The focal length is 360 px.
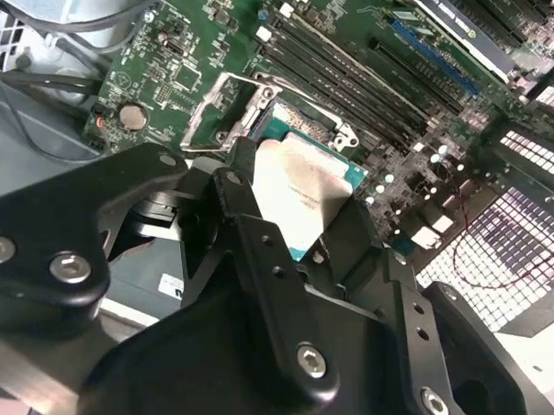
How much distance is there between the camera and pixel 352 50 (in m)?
0.271

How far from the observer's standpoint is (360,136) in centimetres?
30.7

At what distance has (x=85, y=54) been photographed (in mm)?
277

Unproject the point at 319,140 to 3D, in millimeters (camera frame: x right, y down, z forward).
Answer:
(35, -56, 303)

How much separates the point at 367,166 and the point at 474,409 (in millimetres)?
241

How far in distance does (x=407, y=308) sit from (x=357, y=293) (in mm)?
28

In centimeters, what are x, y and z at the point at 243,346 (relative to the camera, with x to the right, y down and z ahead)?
(-0.6, 2.6, 6.8)

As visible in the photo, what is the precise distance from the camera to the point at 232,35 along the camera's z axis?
263 millimetres

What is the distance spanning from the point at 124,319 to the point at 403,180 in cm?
25.3

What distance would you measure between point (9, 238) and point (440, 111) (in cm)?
30.9

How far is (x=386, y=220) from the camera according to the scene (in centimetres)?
35.2

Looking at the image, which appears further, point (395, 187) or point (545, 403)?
point (395, 187)

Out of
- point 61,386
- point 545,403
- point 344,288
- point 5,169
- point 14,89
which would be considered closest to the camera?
point 61,386

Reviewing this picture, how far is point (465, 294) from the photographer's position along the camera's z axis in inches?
11.17

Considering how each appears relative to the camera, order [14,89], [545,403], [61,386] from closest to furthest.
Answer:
1. [61,386]
2. [545,403]
3. [14,89]

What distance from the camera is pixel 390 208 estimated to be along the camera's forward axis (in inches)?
13.58

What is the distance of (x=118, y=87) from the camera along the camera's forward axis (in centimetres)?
27.8

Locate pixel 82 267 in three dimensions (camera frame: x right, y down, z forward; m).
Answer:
(-0.034, 0.010, 0.062)

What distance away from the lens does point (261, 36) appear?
0.810 feet

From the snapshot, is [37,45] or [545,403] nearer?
[545,403]

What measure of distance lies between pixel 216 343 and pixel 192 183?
2.24 inches

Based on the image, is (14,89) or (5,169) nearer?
(5,169)
